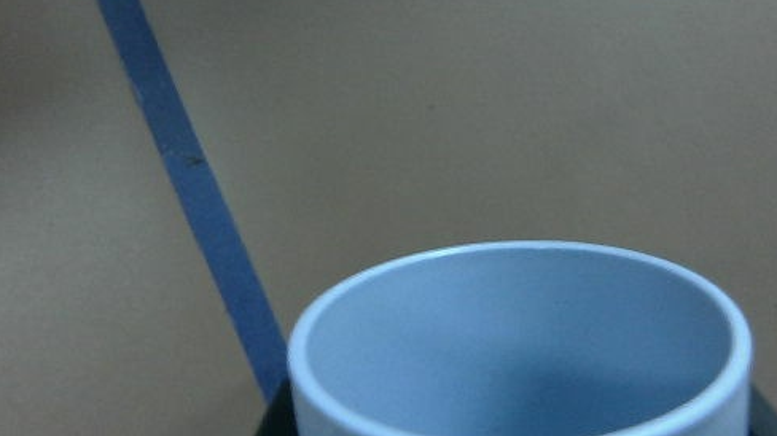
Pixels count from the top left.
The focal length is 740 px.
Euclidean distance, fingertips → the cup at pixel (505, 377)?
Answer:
0.7cm
